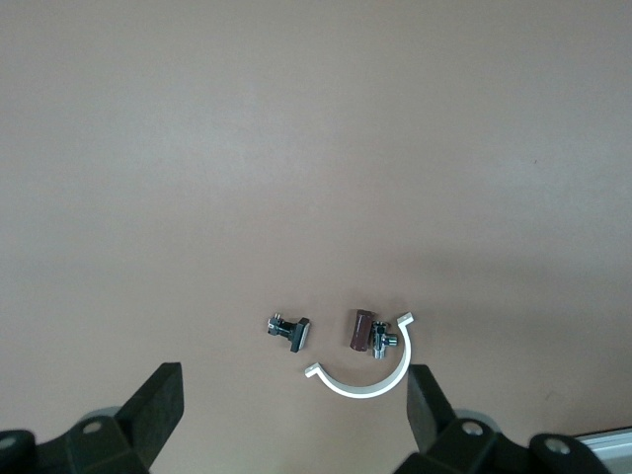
Range to the spot at <107, 207>? Report lengths in inches. Use a full sentence.

The z-distance from the camera to the spot at <107, 207> is 25.0 in.

Given 30 in, is the spot at <280, 138> nearer the camera than that? Answer yes or no.

yes

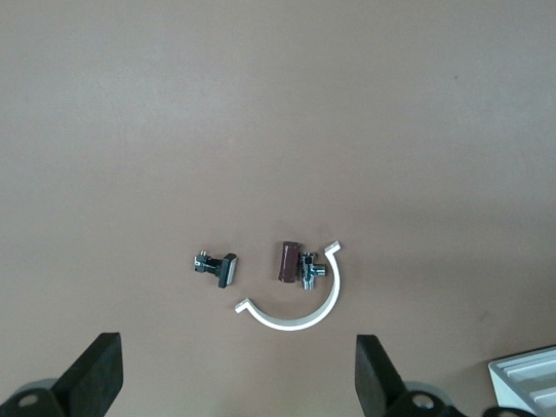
Range to the spot at <467, 57>? Report lengths in inches. Use a full sentence.

The z-distance from the camera to the spot at <467, 57> is 23.5 in.

Given 2.1 in, is the spot at <68, 389> nearer the camera than that? Answer yes or no.

no

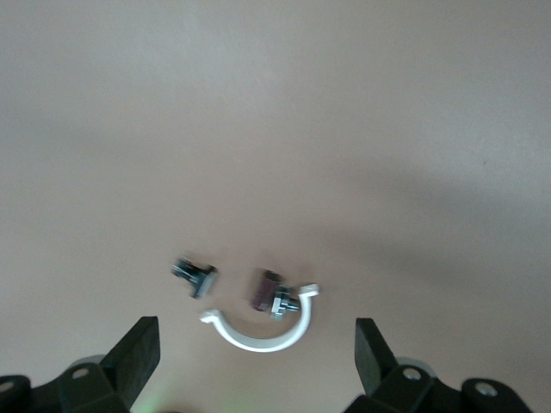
Range to the spot at <283, 217>? Report lengths in inches. Use a full sentence.

The z-distance from the camera to the spot at <283, 217> is 20.4 in.

Given 50 in, is the spot at <187, 338> nearer the camera than that? Answer yes or no.

yes

